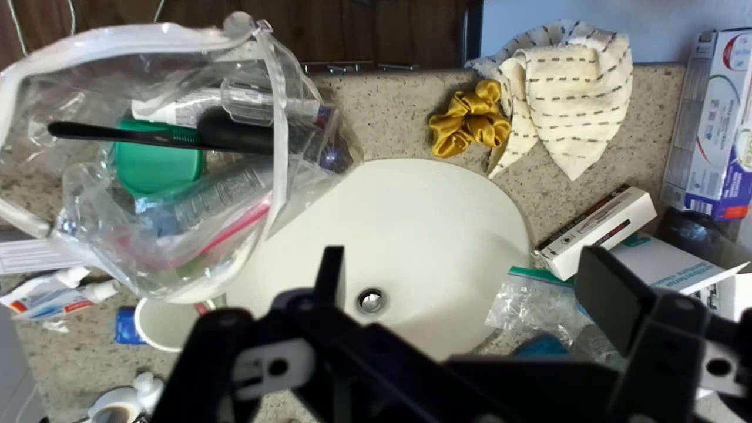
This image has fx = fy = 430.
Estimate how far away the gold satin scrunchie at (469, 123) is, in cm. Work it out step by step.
True size ≈ 8.7 cm
Edges: (428, 124), (502, 114)
Size in pixels = sqrt((502 - 428)^2 + (124 - 114)^2) = 75 px
Depth = focal length * true size / size in pixels = 430 * 8.7 / 75 = 49.9 cm
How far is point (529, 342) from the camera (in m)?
0.657
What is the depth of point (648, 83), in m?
0.554
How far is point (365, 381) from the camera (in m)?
0.086
